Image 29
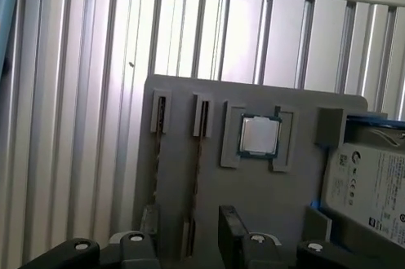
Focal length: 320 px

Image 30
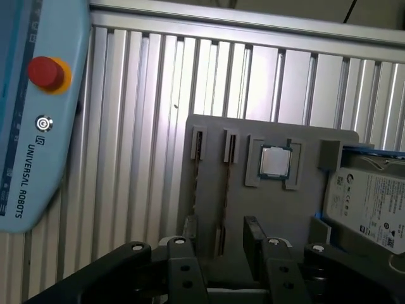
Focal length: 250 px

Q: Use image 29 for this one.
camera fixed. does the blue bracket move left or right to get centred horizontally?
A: left
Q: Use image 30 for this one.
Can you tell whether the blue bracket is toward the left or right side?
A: right
